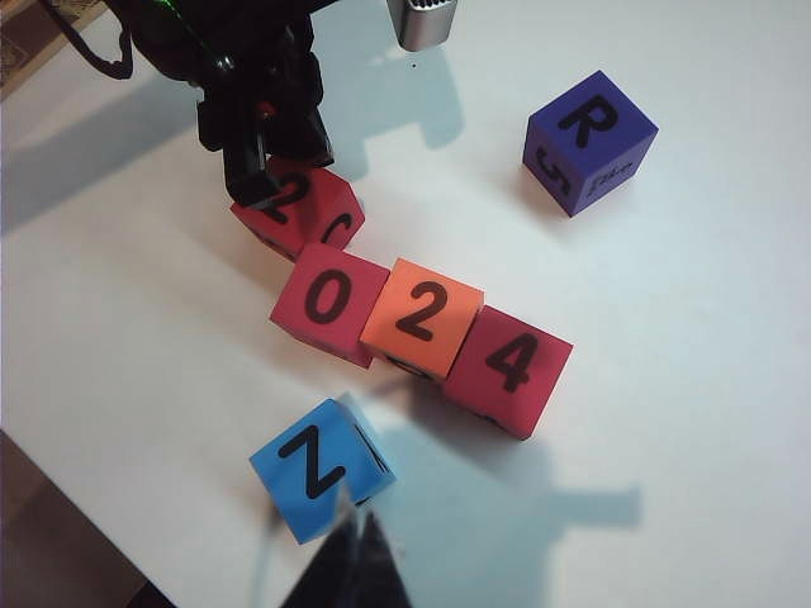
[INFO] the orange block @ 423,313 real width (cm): 5.1
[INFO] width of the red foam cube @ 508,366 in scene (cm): 4.8
